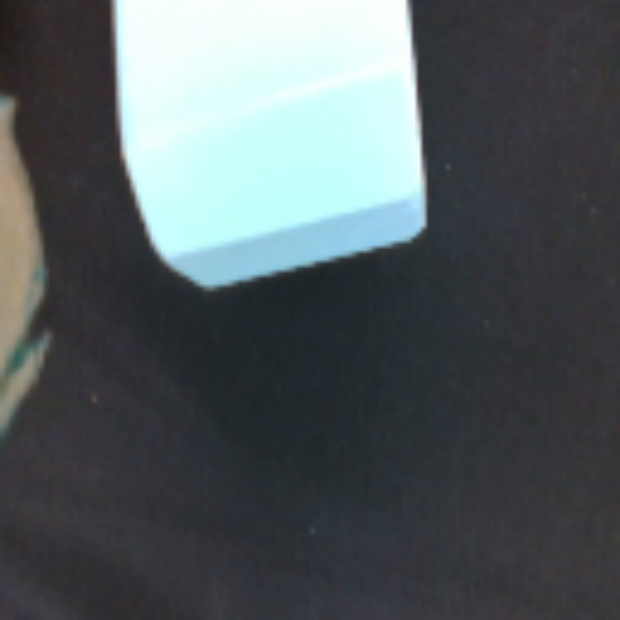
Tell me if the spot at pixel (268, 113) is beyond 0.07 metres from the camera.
Yes
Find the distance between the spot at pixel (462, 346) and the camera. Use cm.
19.6 centimetres or so.
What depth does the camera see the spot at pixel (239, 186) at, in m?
Close to 0.105 metres.
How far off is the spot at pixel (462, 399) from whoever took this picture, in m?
It's about 0.205 metres away.
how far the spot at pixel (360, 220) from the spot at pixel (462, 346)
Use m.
Close to 0.097 metres.
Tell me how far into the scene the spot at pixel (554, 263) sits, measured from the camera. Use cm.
18.6 centimetres, roughly.
